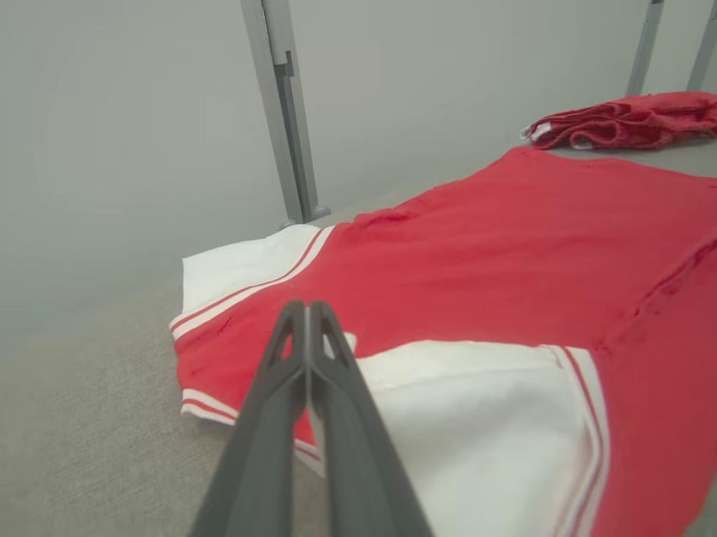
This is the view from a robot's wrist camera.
Compare the point at (x=252, y=136) with the point at (x=53, y=505): which one is closer to the camera?
The point at (x=53, y=505).
What's the extra depth of the point at (x=571, y=59) beyond the point at (x=42, y=115)?
489 mm.
Estimate the camera's range to the point at (x=75, y=341).
249 mm.
At what distance from the camera does the point at (x=3, y=256) appear?
439 mm.
Please tell me the depth of the point at (x=172, y=328) as seen from the camera.
225 mm.
